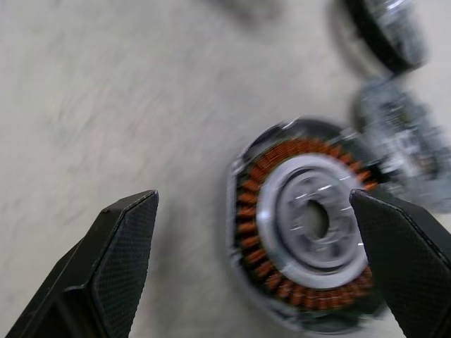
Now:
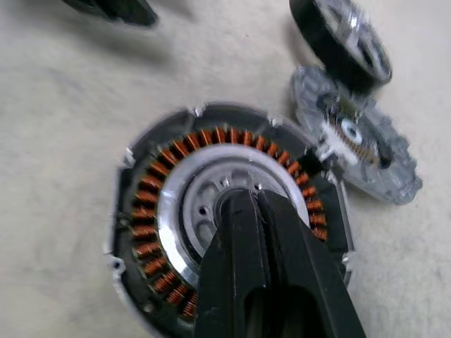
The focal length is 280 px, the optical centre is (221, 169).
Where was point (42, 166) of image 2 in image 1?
[98, 61]
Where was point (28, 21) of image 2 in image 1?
out of view
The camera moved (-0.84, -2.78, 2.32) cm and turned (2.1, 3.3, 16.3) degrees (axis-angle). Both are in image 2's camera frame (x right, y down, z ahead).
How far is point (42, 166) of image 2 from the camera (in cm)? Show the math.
Same point in image 1: (98, 61)
Lens distortion: small
Without the rotation = (98, 61) rotated by (-2.1, -3.3, -16.3) degrees = (55, 111)
Disparity in y = 111 - 166 = -55 px
Pixels from centre = 111 - 169 = -58 px
Depth = (focal length * move down - pixels from centre * move ahead) / disparity = (280 * (-2.78) - (-58) * 2.32) / (-55) = (-778.4 - (-134.56)) / (-55) = -643.84 / (-55) = 11.7 cm
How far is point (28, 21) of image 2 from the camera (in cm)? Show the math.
Same point in image 1: out of view, so can't triangulate
Estimated depth: about 13.9 cm
